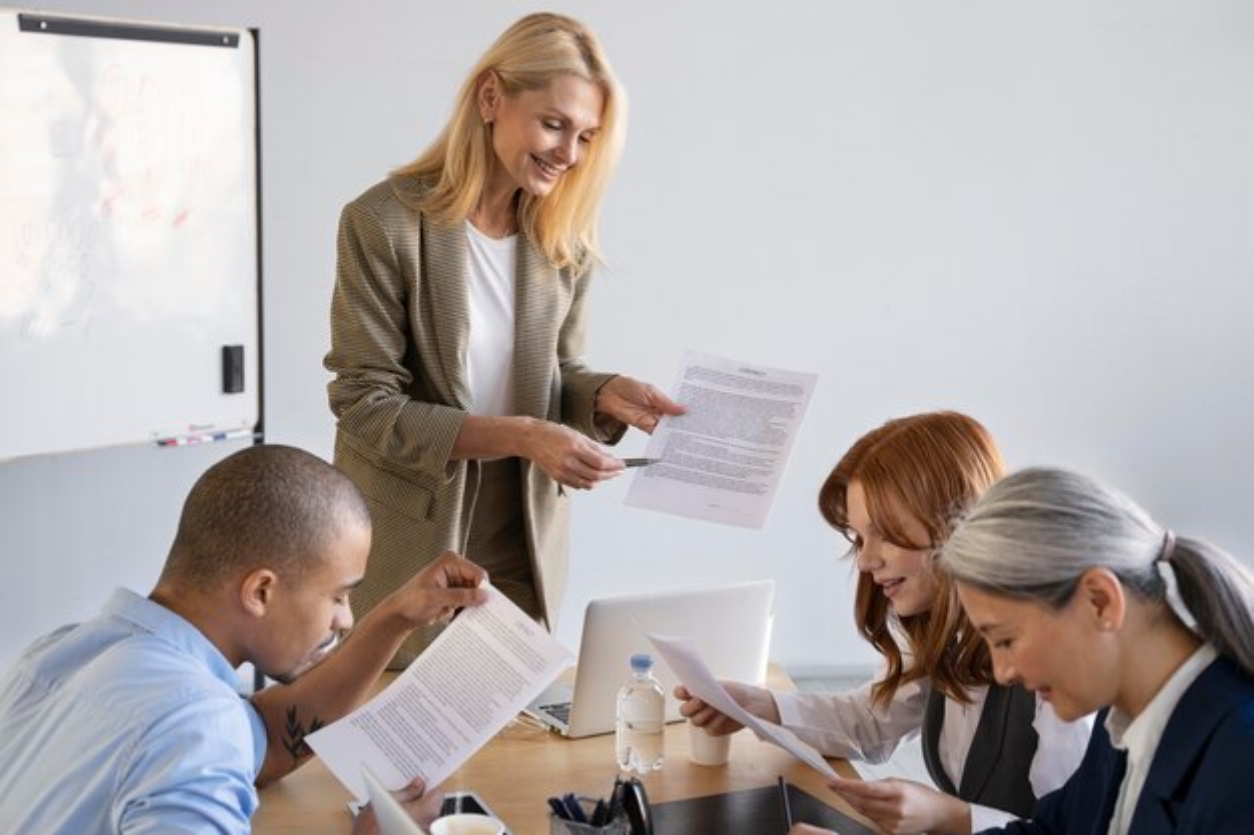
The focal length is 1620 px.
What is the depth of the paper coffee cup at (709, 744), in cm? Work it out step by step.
Endpoints: (689, 745), (730, 745)
Real span ≈ 5.8 cm
Apparent span = 730 − 689 = 41 px
Depth = focal length × real span / apparent span = 1620 × 5.8 / 41 = 229.2 cm
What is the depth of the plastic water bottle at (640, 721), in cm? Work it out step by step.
Endpoints: (643, 653), (638, 775)
Real span ≈ 17.5 cm
Apparent span = √((643 − 638)² + (775 − 653)²) = 122 px
Depth = focal length × real span / apparent span = 1620 × 17.5 / 122 = 232.4 cm
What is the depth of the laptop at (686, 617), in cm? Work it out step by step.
Endpoints: (529, 709), (767, 678)
Real span ≈ 35.2 cm
Apparent span = √((767 − 529)² + (709 − 678)²) = 240 px
Depth = focal length × real span / apparent span = 1620 × 35.2 / 240 = 237.6 cm
